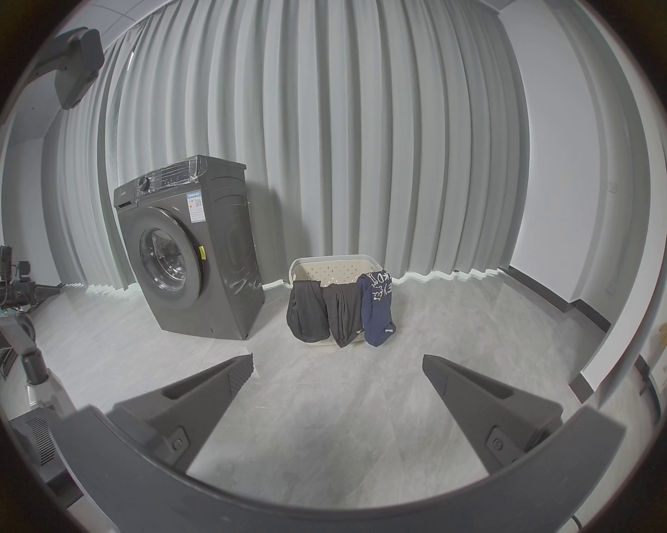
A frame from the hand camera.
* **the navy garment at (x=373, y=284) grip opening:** 112 millimetres
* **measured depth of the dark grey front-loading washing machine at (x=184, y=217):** 546 millimetres
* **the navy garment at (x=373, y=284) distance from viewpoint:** 638 millimetres
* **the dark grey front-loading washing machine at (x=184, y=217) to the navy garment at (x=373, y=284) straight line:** 751 millimetres
